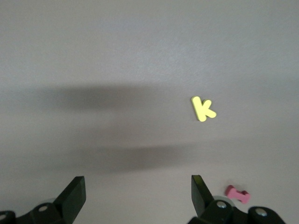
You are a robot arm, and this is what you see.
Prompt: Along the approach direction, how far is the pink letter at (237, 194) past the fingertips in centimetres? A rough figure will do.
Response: Approximately 8 cm.

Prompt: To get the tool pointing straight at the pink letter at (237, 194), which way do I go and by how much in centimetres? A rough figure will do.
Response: 13 cm to the right, 6 cm down.

